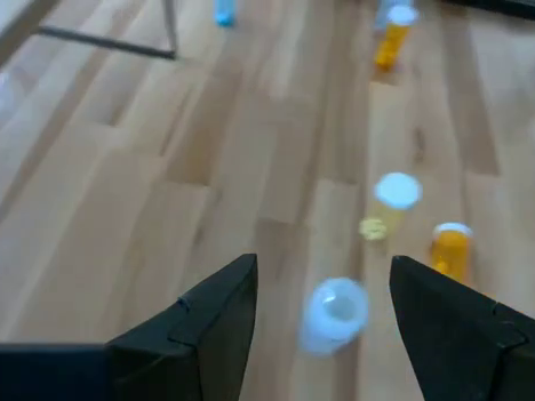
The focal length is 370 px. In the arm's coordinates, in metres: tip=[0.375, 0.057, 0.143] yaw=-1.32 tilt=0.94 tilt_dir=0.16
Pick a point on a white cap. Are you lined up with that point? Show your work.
White cap: at (398, 190)
Spot straight below the gripper: (282, 372)
Error right in the image ≈ 0.070 m
Error up in the image ≈ 0.105 m
Image right, in the arm's axes = (cos(yaw), sin(yaw)) = (cos(-1.32), sin(-1.32)) = (0.248, -0.969)
Image up, in the arm's axes = (-sin(yaw), cos(yaw)) = (0.969, 0.248)
Move = error right * image right + error up * image up = 0.070 * (0.248, -0.969) + 0.105 * (0.969, 0.248) = (0.119, -0.042) m
Target = tip + move = (0.375, 0.057) + (0.119, -0.042) = (0.494, 0.015) m
Length of the move = sqrt(0.119^2 + (-0.042)^2) = 0.126 m
Lined up (within 0.02 m)? 0.126 >= 0.02, so no
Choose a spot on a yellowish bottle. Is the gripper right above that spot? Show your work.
Yellowish bottle: at (450, 234)
Spot straight below the gripper: (282, 372)
Error right in the image ≈ 0.127 m
Error up in the image ≈ 0.097 m
Image right, in the arm's axes = (cos(yaw), sin(yaw)) = (cos(-1.32), sin(-1.32)) = (0.248, -0.969)
Image up, in the arm's axes = (-sin(yaw), cos(yaw)) = (0.969, 0.248)
Move = error right * image right + error up * image up = 0.127 * (0.248, -0.969) + 0.097 * (0.969, 0.248) = (0.125, -0.099) m
Target = tip + move = (0.375, 0.057) + (0.125, -0.099) = (0.500, -0.042) m
Length of the move = sqrt(0.125^2 + (-0.099)^2) = 0.159 m
Lined up (within 0.02 m)? 0.159 >= 0.02, so no
